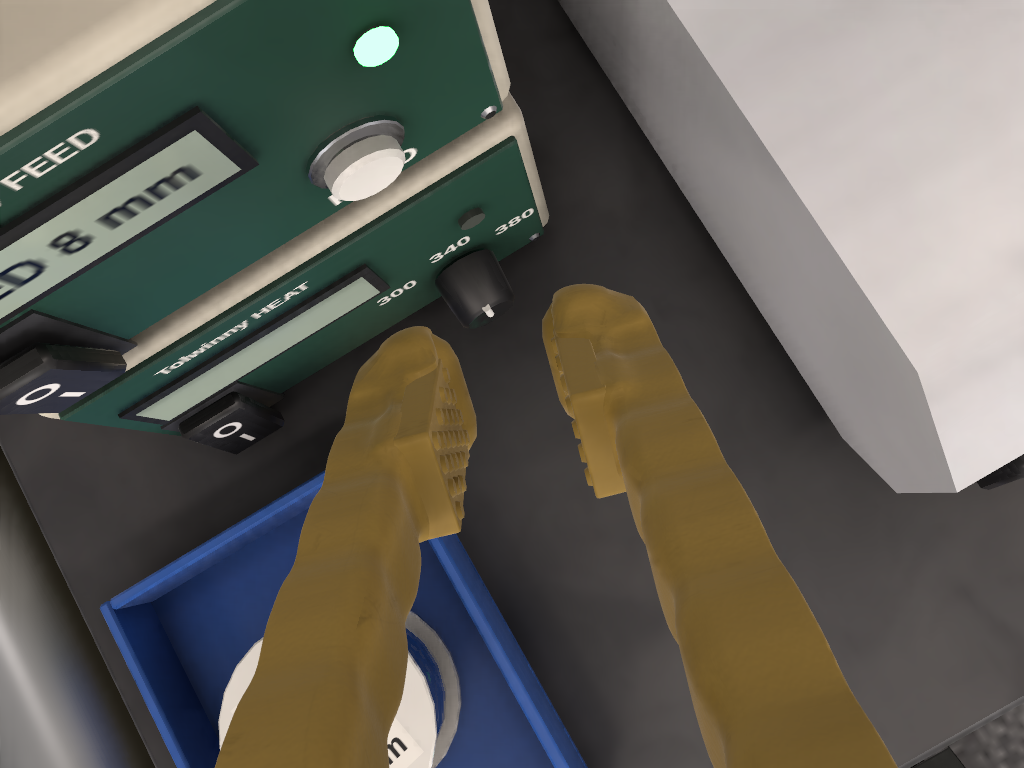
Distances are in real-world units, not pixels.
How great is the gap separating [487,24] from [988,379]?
0.440ft

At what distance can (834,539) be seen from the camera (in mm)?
311

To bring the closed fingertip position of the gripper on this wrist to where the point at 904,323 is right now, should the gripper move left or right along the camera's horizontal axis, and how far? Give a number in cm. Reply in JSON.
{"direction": "right", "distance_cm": 8.6}

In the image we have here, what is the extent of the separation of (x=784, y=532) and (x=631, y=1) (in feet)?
0.574

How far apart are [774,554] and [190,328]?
18.8cm

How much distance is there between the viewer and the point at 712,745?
0.084 metres

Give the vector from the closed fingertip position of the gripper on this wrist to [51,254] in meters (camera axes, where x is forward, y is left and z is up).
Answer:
(0.000, 0.085, 0.022)

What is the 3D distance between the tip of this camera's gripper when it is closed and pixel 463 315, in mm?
125

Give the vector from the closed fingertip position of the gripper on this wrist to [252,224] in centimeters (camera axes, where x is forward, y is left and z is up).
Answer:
(3.7, 5.8, 3.4)

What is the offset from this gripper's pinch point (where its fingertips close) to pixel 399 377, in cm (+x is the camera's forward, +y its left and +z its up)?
(-1.4, 1.8, -0.1)

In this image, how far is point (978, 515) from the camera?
1.008 ft

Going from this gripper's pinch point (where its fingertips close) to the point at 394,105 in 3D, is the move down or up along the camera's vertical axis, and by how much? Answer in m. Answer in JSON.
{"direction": "up", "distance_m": 0.057}

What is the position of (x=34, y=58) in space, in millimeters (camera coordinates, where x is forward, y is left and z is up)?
(142, 72, 49)

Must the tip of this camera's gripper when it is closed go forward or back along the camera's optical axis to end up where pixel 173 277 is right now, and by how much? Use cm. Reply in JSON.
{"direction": "forward", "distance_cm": 4.0}

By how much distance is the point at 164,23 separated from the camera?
0.469 feet

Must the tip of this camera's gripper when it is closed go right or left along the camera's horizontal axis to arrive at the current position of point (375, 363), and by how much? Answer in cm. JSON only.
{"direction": "left", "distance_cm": 2.3}

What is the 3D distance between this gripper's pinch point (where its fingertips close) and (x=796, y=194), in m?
0.086

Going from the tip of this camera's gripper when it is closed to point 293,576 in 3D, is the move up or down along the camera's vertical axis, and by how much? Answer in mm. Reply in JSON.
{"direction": "down", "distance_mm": 25}

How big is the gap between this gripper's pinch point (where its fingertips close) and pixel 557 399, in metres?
0.155

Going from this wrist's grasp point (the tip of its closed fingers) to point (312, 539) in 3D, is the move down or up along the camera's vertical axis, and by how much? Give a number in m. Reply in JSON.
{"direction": "down", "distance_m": 0.022}
